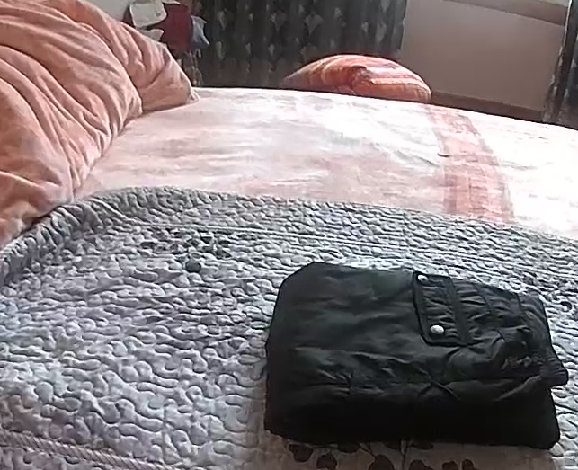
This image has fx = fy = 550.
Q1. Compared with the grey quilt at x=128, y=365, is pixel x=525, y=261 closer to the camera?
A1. No.

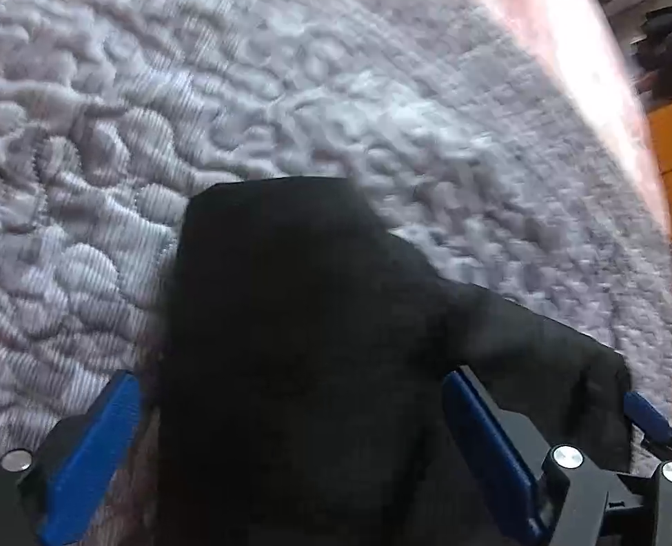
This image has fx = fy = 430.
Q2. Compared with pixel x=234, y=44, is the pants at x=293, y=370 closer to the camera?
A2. Yes.

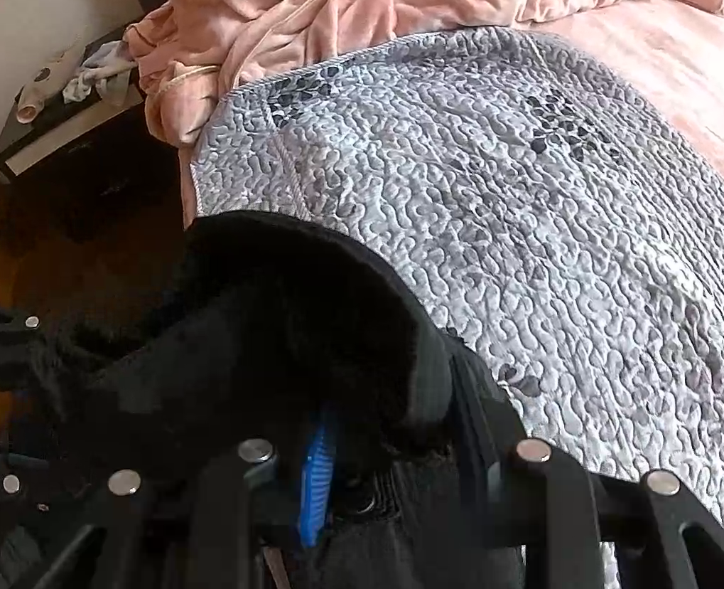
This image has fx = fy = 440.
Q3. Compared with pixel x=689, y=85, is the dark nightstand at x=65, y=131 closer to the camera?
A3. No.

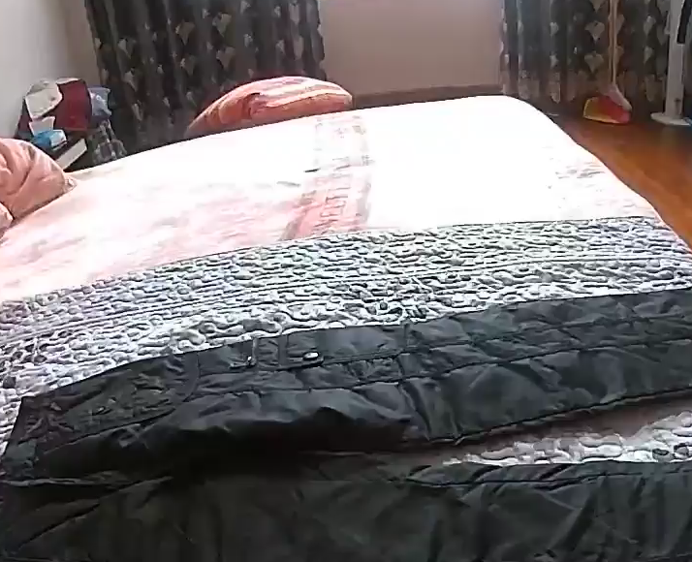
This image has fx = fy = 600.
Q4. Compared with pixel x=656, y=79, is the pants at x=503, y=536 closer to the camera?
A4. Yes.

